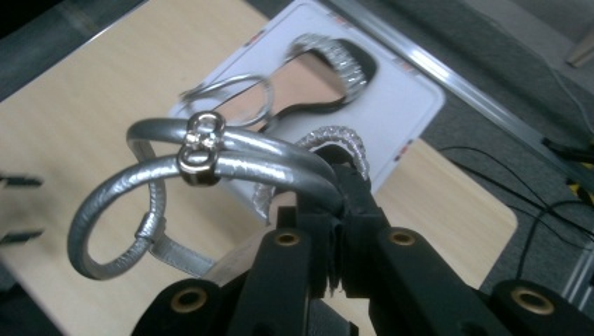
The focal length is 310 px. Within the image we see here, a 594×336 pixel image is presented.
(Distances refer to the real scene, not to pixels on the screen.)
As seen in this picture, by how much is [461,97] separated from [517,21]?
23.17 inches

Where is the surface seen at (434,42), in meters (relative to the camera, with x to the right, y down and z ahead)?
(0.657, -0.594, 1.436)

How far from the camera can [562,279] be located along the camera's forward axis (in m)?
1.15

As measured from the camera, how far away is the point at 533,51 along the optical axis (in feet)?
4.82

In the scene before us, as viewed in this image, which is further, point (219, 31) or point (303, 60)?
point (219, 31)

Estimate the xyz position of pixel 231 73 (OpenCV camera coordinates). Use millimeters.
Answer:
(-78, -114, 367)

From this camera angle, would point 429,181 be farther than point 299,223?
Yes

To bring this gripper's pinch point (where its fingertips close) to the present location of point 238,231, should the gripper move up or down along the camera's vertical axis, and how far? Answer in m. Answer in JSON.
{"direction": "down", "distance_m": 0.094}

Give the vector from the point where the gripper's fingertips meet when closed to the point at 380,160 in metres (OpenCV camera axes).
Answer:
(0.088, -0.015, 0.239)

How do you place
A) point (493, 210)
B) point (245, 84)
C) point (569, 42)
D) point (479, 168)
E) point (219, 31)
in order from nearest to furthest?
point (245, 84), point (493, 210), point (219, 31), point (479, 168), point (569, 42)

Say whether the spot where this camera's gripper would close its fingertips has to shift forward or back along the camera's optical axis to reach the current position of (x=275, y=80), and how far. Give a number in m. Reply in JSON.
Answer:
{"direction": "forward", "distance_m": 0.238}

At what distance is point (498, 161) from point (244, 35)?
1.20m

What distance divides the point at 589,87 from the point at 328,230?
6.408ft

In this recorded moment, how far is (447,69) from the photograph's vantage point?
4.466 ft

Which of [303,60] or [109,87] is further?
[109,87]

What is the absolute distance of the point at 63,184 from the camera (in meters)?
0.49

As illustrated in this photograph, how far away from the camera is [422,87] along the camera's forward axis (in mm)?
383

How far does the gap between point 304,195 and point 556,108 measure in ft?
5.84

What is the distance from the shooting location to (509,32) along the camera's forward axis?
1.49m

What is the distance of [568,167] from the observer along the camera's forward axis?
1272mm

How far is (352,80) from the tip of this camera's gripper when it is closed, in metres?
0.26

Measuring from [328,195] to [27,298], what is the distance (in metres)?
0.69

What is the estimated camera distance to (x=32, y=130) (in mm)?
510

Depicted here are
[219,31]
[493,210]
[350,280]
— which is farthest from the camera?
[219,31]

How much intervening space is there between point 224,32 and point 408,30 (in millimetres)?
1157

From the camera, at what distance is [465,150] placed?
1.28 m

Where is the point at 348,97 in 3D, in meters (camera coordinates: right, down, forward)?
(0.060, -0.082, 0.355)
